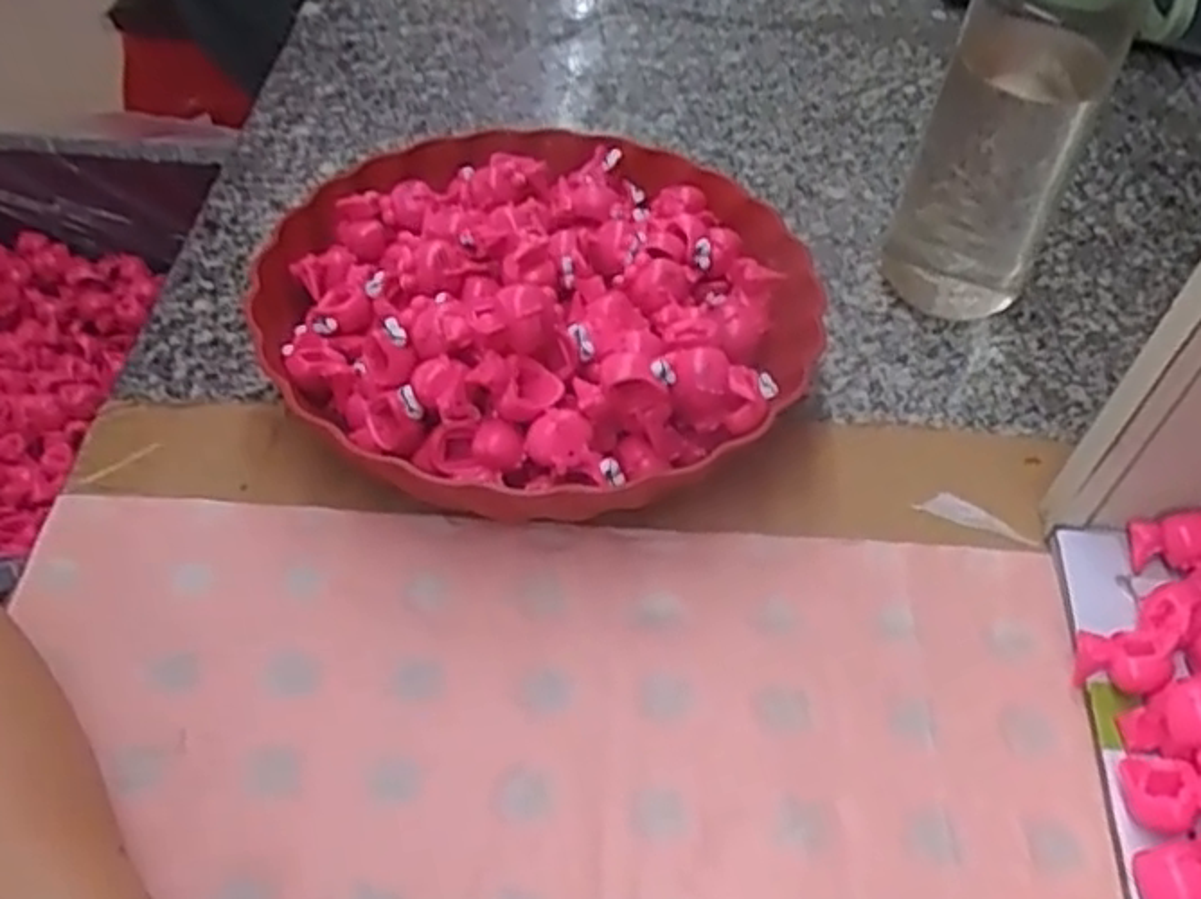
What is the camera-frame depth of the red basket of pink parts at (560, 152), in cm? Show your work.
Edges: (245, 317), (824, 317)
Real size across the view ~ 25.5 cm
Size in the image = 824 - 245 = 579 px
Focal length ~ 1050 px
Depth = focal length * real size / size in the image = 1050 * 25.5 / 579 = 46.2 cm
